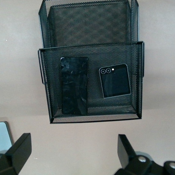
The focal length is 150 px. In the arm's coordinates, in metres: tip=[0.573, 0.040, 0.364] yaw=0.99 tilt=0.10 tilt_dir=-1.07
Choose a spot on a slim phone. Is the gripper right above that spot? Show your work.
Slim phone: pixel (74, 85)
Where the gripper would land: (84, 89)
Error right in the image ≈ -0.025 m
Error up in the image ≈ 0.011 m
Image right, in the arm's axes = (cos(yaw), sin(yaw)) = (cos(0.99), sin(0.99)) = (0.549, 0.836)
Image up, in the arm's axes = (-sin(yaw), cos(yaw)) = (-0.836, 0.549)
Move = error right × image right + error up × image up = -0.025 × (0.549, 0.836) + 0.011 × (-0.836, 0.549) = (-0.023, -0.015) m
New position = tip + move = (0.573, 0.040) + (-0.023, -0.015) = (0.550, 0.025) m
Distance to move = √((-0.023)² + (-0.015)²) = 0.027 m
Lined up (within 0.02 m)? 0.027 ≥ 0.02, so no
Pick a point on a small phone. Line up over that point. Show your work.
Small phone: pixel (115, 81)
Where the gripper would land: (84, 89)
Error right in the image ≈ 0.079 m
Error up in the image ≈ 0.023 m
Image right, in the arm's axes = (cos(yaw), sin(yaw)) = (cos(0.99), sin(0.99)) = (0.549, 0.836)
Image up, in the arm's axes = (-sin(yaw), cos(yaw)) = (-0.836, 0.549)
Move = error right × image right + error up × image up = 0.079 × (0.549, 0.836) + 0.023 × (-0.836, 0.549) = (0.024, 0.079) m
New position = tip + move = (0.573, 0.040) + (0.024, 0.079) = (0.597, 0.119) m
Distance to move = √(0.024² + 0.079²) = 0.083 m
Lined up before moving (within 0.02 m)? 0.083 ≥ 0.02, so no
